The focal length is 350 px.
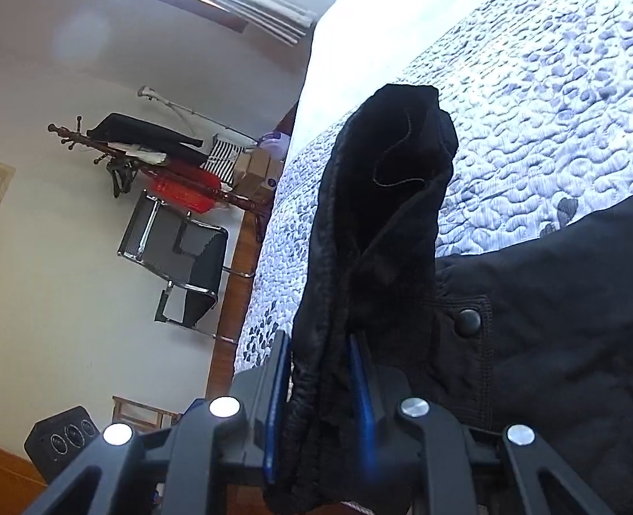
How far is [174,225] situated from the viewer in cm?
196.0

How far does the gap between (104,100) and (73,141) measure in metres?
0.619

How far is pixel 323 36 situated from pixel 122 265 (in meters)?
1.860

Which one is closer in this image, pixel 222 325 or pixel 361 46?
pixel 361 46

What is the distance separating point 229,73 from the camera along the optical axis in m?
2.291

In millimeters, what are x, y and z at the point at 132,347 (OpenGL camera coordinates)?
(-1214, -591, -2046)

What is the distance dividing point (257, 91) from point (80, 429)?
2.616 m

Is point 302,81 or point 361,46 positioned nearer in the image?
point 361,46

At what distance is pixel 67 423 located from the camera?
227 millimetres

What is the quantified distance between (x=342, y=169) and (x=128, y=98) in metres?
2.929

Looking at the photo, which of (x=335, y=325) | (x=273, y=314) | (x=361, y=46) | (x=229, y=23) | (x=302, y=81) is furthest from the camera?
(x=302, y=81)

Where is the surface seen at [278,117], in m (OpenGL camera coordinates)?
(-0.304, 1.119, -2.653)

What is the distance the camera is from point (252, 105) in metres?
2.558

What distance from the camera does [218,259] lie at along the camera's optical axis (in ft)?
6.547

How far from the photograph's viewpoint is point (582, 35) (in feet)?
0.867

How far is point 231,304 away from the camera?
236.9 cm

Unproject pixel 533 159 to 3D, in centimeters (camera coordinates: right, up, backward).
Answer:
(22.9, 10.3, -31.0)

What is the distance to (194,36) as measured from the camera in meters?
2.011

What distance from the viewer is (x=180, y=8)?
180.5 centimetres

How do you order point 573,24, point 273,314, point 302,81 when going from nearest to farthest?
point 573,24 < point 273,314 < point 302,81

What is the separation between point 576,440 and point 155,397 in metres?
2.405

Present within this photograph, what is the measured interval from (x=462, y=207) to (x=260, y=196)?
2.261m

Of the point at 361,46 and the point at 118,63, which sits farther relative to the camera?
the point at 118,63
